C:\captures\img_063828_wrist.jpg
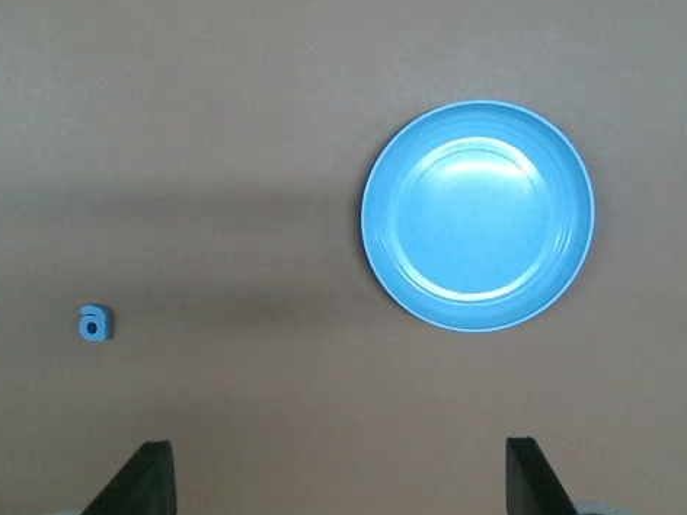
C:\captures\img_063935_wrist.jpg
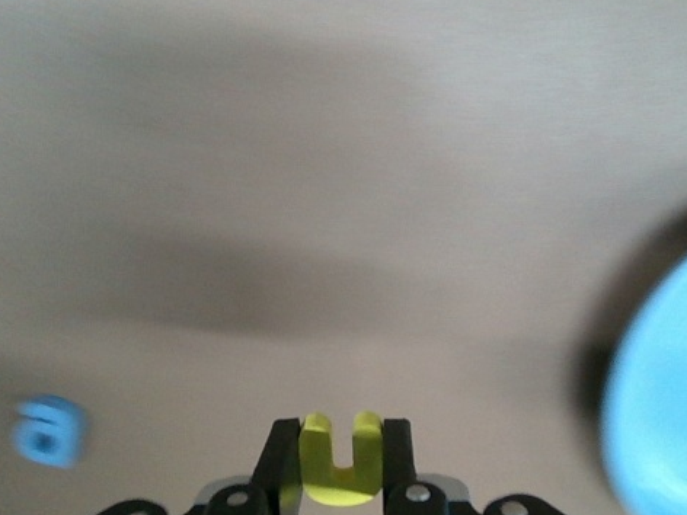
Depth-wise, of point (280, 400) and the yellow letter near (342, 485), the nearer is the yellow letter near (342, 485).
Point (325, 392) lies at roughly 0.269 meters from the camera.
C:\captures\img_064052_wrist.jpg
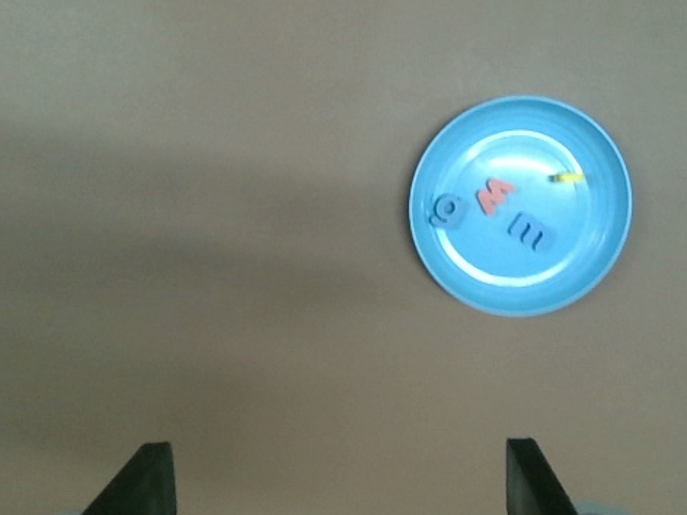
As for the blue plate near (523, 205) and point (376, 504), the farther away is point (376, 504).
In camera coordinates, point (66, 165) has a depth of 0.566 meters.
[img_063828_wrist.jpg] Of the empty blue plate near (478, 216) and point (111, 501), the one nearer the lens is point (111, 501).
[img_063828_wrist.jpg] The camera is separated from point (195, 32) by 0.476 meters.
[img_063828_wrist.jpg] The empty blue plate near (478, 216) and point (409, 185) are 0.066 meters apart.
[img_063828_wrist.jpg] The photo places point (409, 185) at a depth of 0.483 meters.
